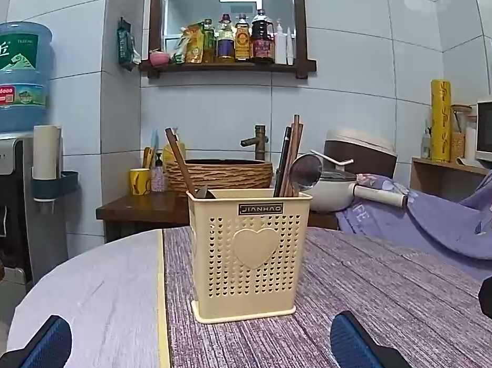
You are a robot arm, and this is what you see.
**Question:** Which way does the pale cloth located at x=96, y=316 travel if it's shoved outward, away from the photo's middle, left or right? Answer in JSON.
**Answer:** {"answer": "left"}

**Question:** If this photo were mirrored left to right, would the part of the pale cloth located at x=96, y=316 end up on the left half? Answer in JSON.
**Answer:** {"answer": "no"}

